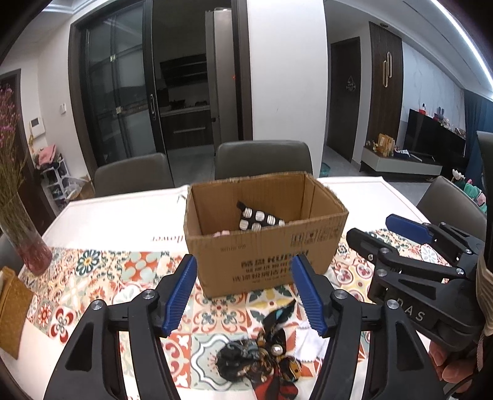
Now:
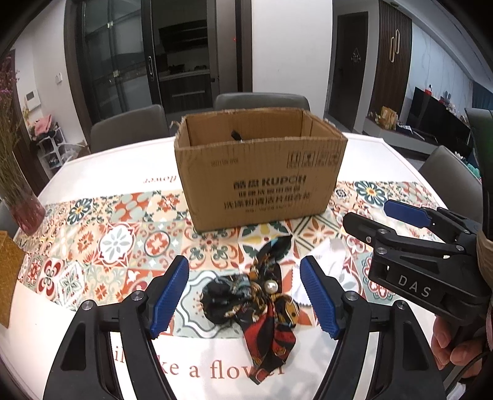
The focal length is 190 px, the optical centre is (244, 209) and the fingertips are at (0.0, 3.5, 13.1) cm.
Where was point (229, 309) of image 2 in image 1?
[241, 369]
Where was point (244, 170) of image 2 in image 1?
[251, 252]
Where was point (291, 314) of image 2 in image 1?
[294, 371]
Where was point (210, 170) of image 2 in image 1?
[219, 254]
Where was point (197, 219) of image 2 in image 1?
[207, 289]
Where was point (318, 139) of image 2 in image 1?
[321, 219]
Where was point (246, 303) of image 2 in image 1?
[254, 362]
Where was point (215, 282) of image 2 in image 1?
[228, 348]
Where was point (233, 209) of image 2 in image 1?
[240, 281]
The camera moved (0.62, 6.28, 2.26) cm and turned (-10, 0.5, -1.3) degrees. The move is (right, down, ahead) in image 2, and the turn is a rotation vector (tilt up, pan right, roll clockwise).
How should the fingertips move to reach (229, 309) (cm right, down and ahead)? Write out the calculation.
Same point in image 1: (241, 369)
Lens distortion: too large to triangulate
Estimated depth ~ 19.7 cm
Right of the camera ~ -1.7 cm
Down from the camera ~ 11.5 cm
From the fingertips = (right, down, depth) - fingertips = (-1.7, 11.5, 19.7) - (0.0, 3.5, 13.1) = (-1.7, 8.0, 6.6) cm
If I closed now, would that point be between the fingertips? no
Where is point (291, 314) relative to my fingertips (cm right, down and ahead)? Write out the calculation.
Same point in image 1: (294, 371)
Lens distortion: too large to triangulate
Estimated depth ~ 19.6 cm
Right of the camera ~ 5.6 cm
Down from the camera ~ 12.6 cm
From the fingertips = (right, down, depth) - fingertips = (5.6, 12.6, 19.6) - (0.0, 3.5, 13.1) = (5.6, 9.1, 6.5) cm
If I closed now, would that point be between the fingertips? no
